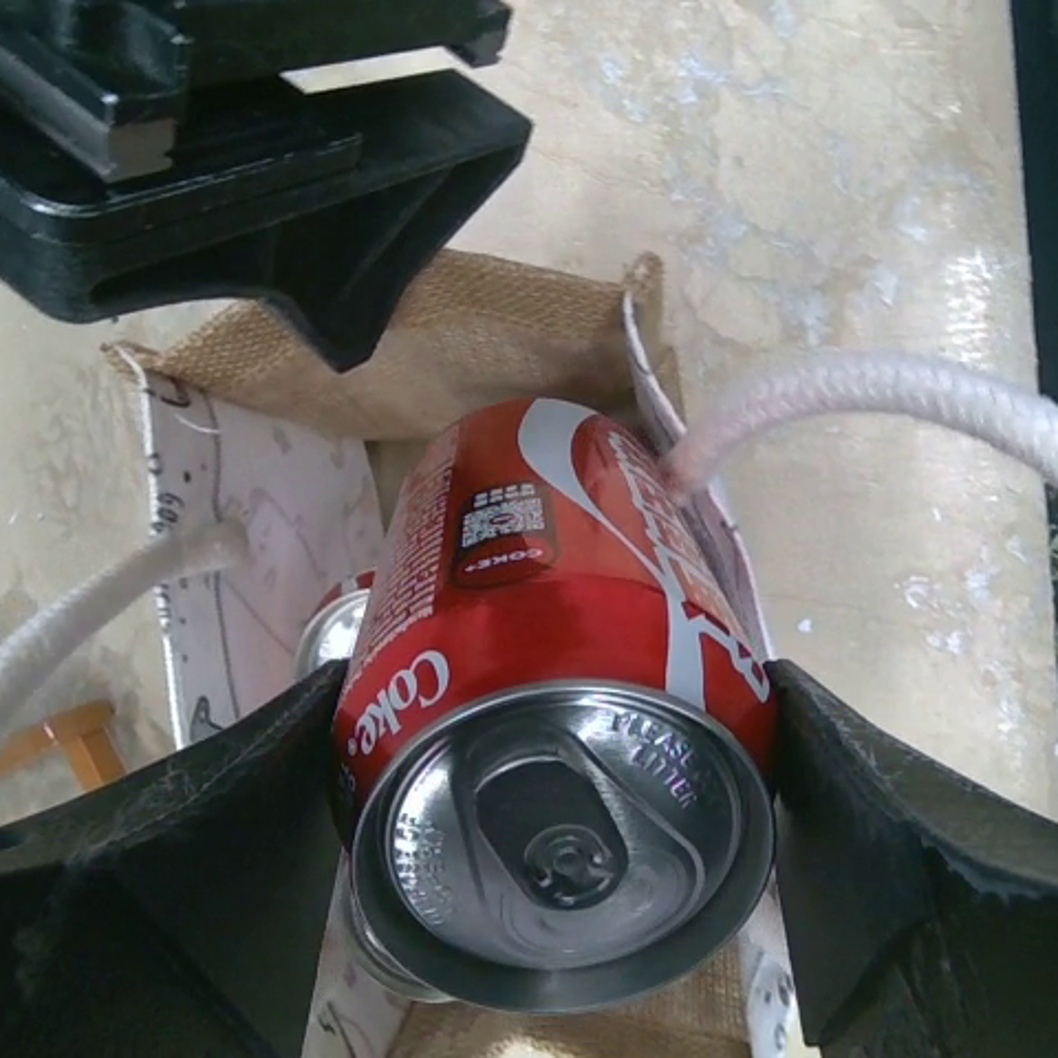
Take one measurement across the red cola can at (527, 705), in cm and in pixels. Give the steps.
Actual size ≈ 5.9 cm
Edges: (340, 705), (772, 705)
Apparent size = 772 − 340 = 432 px
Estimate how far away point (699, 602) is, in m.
0.120
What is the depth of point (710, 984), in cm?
23.5
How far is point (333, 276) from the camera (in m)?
0.172
